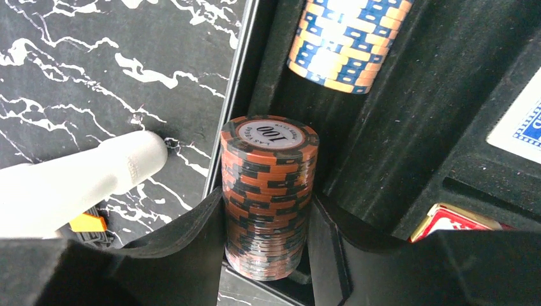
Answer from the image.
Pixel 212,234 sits 103 millimeters from the camera.
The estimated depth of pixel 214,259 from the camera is 106 millimeters.
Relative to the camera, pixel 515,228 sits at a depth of 134 millimeters.
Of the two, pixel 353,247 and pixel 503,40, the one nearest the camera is pixel 353,247.
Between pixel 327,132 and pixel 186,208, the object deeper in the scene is pixel 186,208.
